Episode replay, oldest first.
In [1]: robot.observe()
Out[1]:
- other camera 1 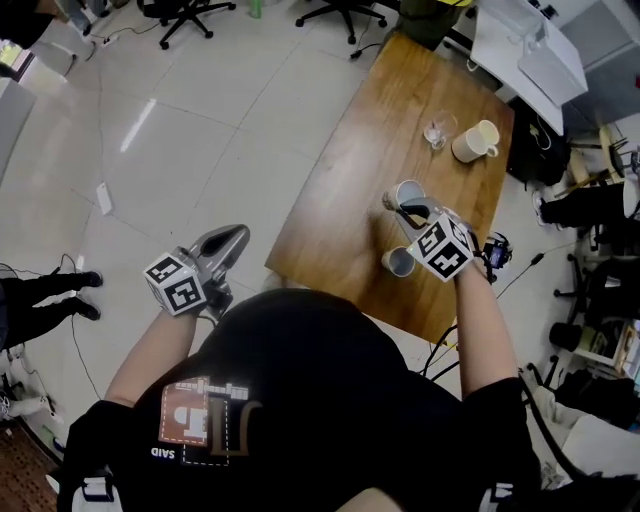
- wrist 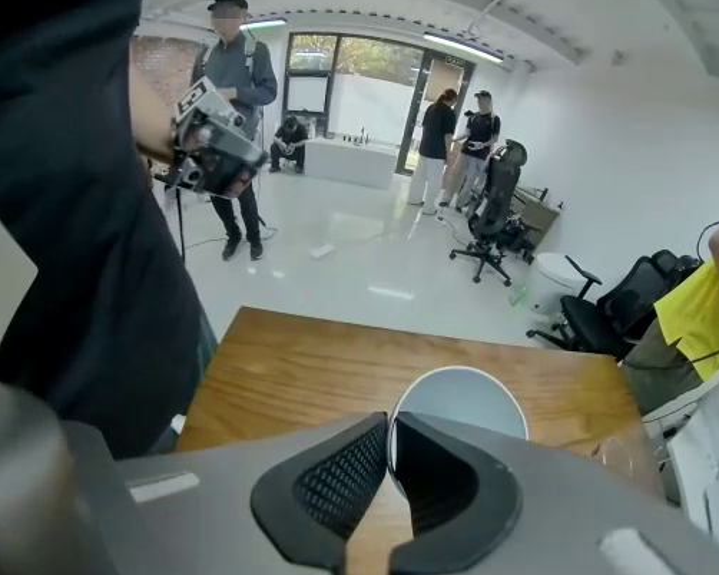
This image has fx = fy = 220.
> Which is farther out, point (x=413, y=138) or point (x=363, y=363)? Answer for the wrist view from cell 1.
Point (x=413, y=138).
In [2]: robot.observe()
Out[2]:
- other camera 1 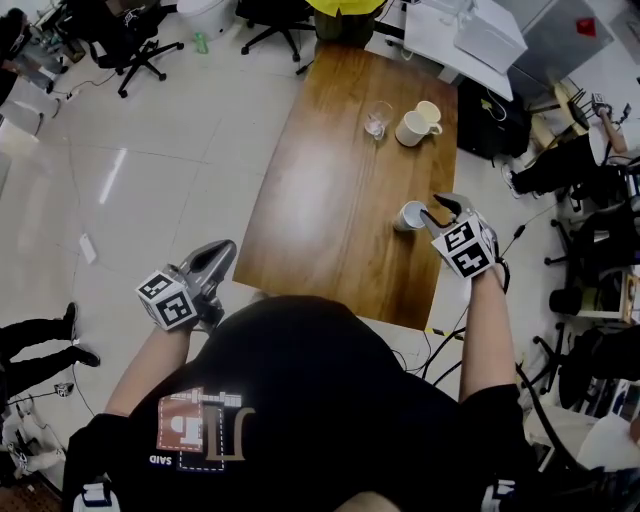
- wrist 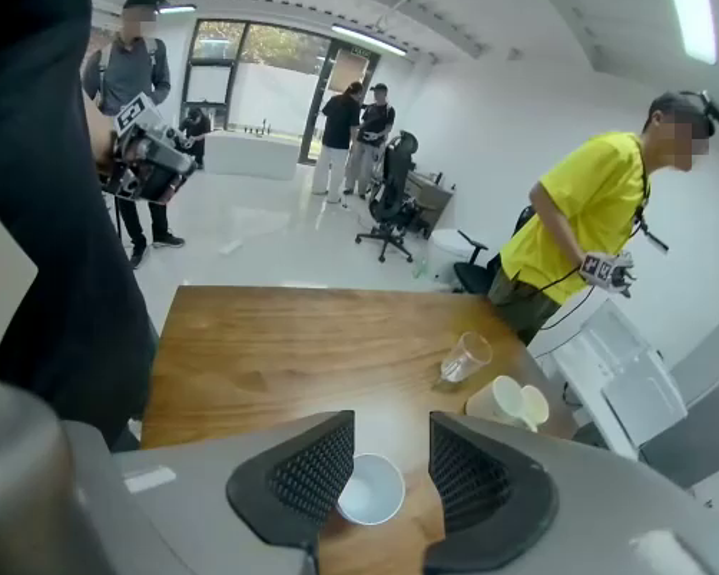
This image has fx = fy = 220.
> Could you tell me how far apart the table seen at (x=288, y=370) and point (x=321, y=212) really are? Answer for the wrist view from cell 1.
Roughly 2.37 m.
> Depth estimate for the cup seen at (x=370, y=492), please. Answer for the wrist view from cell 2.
Roughly 0.21 m.
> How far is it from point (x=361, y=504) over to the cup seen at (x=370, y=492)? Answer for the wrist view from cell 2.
Roughly 0.02 m.
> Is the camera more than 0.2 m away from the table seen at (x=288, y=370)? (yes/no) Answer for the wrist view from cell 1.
Yes.
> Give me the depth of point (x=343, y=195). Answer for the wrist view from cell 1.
Roughly 2.92 m.
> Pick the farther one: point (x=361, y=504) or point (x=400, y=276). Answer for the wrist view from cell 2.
Point (x=400, y=276).
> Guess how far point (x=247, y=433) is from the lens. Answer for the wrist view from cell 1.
Roughly 0.23 m.
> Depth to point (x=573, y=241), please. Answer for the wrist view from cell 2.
Roughly 0.48 m.
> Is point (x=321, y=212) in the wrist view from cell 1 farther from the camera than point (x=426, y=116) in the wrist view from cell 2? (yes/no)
No.
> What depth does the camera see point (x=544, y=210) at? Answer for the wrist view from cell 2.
Roughly 0.52 m.
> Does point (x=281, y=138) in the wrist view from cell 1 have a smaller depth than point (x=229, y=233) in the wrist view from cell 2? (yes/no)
No.
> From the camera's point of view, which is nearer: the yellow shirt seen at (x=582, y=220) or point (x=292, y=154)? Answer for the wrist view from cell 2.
The yellow shirt seen at (x=582, y=220).
